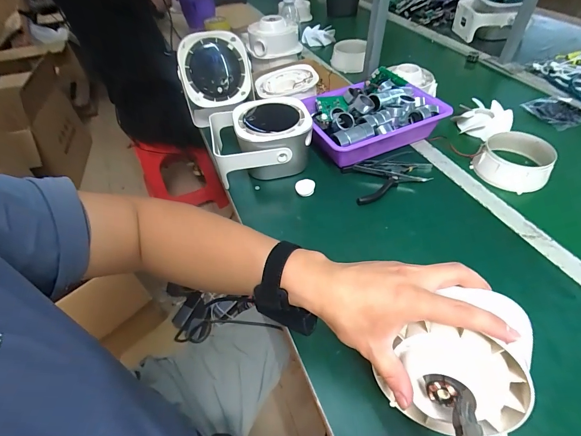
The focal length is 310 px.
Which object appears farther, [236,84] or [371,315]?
[236,84]

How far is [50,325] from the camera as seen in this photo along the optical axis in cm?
24.4

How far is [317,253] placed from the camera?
328mm

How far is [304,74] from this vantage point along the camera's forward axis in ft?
2.398

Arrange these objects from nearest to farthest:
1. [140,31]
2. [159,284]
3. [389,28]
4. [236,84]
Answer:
1. [236,84]
2. [140,31]
3. [389,28]
4. [159,284]

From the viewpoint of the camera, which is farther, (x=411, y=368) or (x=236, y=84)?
(x=236, y=84)

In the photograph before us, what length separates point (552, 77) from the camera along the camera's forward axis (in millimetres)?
854

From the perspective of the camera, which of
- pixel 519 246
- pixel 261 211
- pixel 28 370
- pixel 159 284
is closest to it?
pixel 28 370

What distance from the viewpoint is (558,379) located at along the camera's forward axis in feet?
1.198

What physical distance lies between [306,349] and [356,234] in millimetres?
228

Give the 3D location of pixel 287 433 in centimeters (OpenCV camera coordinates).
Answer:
(-0.9, 68.4, 99.2)

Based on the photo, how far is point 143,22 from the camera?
954 mm

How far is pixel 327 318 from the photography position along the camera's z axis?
294 millimetres

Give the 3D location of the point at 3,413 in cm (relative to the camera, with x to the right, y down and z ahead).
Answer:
(-17.2, 11.8, 18.8)

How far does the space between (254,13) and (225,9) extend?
0.153m

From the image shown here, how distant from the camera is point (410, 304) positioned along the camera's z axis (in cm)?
25.9

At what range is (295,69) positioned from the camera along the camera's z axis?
0.752 m

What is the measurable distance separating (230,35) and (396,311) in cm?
62.3

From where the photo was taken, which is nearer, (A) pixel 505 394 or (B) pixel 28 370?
(B) pixel 28 370

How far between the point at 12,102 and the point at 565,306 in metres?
2.223

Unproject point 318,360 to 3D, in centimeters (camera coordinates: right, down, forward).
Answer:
(3.6, 18.0, 39.6)

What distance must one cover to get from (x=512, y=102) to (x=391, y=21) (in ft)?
2.080

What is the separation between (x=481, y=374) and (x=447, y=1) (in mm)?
1390
